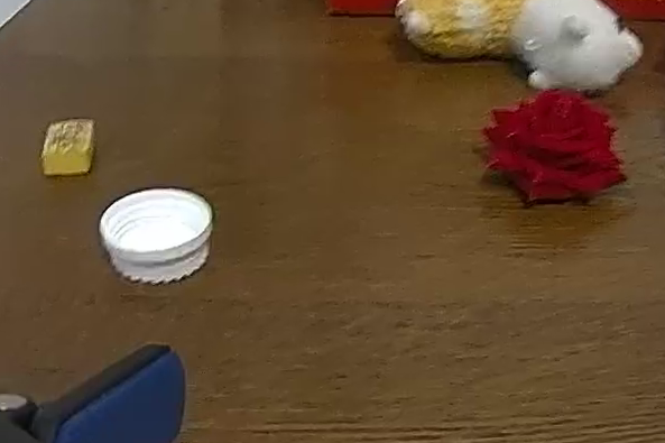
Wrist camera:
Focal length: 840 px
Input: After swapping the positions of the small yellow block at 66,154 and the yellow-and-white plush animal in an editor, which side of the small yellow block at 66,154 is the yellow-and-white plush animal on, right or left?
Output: Left.
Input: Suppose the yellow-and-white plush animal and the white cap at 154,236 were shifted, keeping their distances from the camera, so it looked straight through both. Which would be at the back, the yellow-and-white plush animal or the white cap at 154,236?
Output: The yellow-and-white plush animal.
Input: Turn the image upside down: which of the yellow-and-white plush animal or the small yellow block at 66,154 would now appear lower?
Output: The yellow-and-white plush animal.
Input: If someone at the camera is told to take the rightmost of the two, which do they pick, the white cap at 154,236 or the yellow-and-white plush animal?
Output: The yellow-and-white plush animal.
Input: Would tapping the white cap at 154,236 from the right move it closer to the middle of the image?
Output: No.
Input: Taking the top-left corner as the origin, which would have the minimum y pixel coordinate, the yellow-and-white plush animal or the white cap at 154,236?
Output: The yellow-and-white plush animal.
